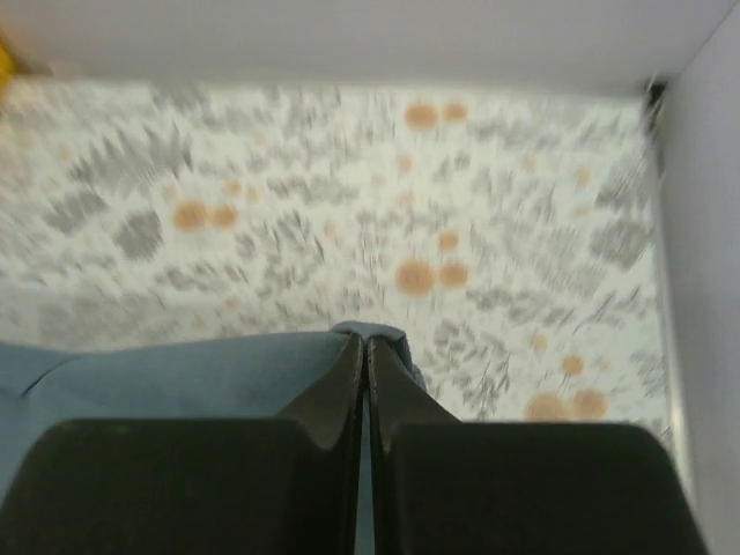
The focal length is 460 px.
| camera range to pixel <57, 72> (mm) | 597 |
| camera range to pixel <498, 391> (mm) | 431 |
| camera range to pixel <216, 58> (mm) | 569 |
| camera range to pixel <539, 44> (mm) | 506 |
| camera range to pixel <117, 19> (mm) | 530 |
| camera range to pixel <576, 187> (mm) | 494 |
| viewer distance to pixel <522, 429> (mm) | 33 |
